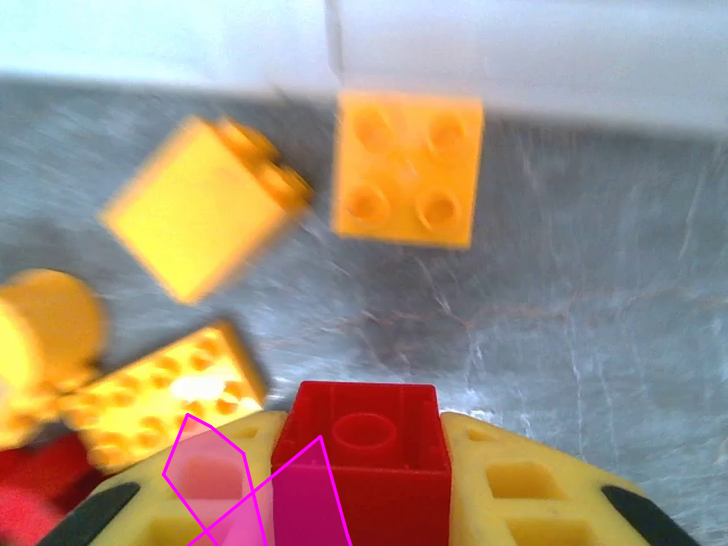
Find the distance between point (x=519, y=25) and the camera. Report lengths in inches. I'd say 5.0 inches.
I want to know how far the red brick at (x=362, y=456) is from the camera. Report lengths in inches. I'd say 2.8 inches.
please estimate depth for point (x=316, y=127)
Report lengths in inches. The camera is 5.5 inches from point (x=316, y=127).
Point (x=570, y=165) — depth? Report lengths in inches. Looks like 5.2 inches.
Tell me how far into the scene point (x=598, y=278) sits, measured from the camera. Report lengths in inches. It's about 5.4 inches away.
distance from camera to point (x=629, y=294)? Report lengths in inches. 5.4 inches, roughly.
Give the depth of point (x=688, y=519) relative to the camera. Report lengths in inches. 5.8 inches.
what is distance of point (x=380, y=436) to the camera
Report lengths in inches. It's 3.0 inches away.
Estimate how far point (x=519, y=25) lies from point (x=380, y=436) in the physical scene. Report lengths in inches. My estimate is 4.7 inches.
